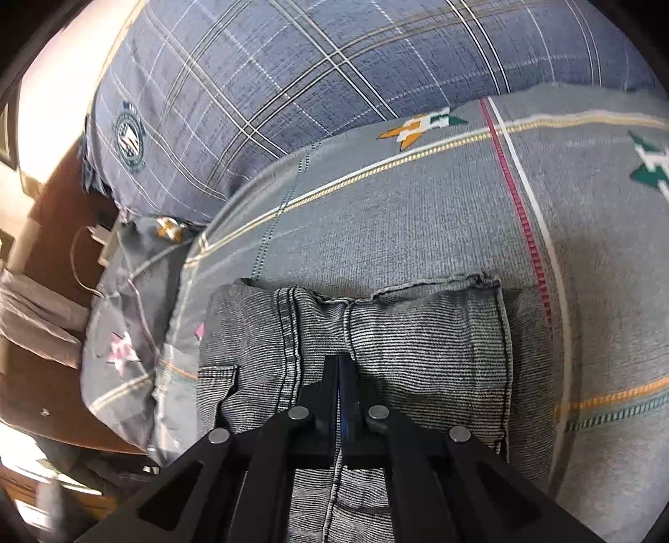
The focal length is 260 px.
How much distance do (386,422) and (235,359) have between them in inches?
4.35

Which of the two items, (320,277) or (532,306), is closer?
(532,306)

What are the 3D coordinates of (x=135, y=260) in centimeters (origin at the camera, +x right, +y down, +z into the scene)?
(-39.1, -5.9, 38.6)

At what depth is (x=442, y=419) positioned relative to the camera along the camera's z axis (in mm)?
91

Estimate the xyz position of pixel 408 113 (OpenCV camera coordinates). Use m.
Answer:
(0.084, -0.212, 0.248)

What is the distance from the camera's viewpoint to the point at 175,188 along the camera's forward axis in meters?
0.375

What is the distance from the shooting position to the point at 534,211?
11.5cm

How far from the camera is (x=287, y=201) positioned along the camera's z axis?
0.290 meters

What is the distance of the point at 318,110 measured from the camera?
0.260m

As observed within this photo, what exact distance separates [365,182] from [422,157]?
2.25 inches

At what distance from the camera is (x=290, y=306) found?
0.147m

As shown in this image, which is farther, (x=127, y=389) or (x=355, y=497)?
(x=127, y=389)

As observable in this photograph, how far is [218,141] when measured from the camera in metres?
0.305

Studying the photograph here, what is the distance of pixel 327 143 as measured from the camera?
296 mm

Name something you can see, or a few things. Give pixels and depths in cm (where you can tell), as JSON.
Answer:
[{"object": "blue plaid pillow", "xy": [293, 105], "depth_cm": 25.8}, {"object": "brown wooden bedside", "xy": [54, 217]}, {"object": "pants", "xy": [418, 334], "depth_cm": 11.0}]

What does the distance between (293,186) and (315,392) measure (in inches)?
10.60

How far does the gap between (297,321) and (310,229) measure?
11.8 cm

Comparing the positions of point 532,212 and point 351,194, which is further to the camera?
point 351,194
